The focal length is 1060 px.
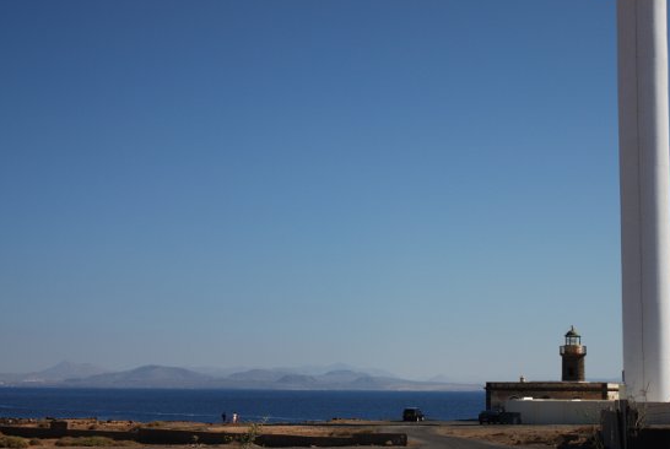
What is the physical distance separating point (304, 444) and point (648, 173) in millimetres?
21832

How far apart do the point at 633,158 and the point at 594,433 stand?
14.4 metres

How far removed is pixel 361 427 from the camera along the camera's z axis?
71256 millimetres

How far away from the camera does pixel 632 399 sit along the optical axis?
5309cm

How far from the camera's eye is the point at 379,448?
48.5 meters

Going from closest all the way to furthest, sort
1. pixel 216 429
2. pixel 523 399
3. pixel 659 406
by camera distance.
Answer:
pixel 659 406, pixel 216 429, pixel 523 399

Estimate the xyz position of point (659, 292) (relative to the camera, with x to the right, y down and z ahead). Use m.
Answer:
(16.03, 3.37, 53.18)

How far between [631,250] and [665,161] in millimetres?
4817

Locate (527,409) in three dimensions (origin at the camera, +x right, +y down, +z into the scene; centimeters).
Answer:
(1284, 1237, 7170)

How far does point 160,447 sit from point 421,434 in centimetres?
1789

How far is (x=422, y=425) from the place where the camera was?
256 ft

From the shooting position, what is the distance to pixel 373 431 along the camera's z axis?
207 feet

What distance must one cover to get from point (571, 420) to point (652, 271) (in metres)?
17.7

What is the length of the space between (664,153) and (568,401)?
2071 centimetres

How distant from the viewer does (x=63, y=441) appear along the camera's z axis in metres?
52.3

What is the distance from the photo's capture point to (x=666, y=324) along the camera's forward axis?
53.6 m

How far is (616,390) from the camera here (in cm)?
7757

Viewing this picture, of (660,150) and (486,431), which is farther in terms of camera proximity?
(486,431)

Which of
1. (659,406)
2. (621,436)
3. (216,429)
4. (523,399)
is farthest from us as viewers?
(523,399)

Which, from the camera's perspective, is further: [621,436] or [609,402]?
[609,402]

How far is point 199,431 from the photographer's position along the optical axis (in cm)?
5905

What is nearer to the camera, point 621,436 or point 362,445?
point 621,436

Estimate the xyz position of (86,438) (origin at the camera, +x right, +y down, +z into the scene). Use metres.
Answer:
(-12.40, 10.69, 52.56)
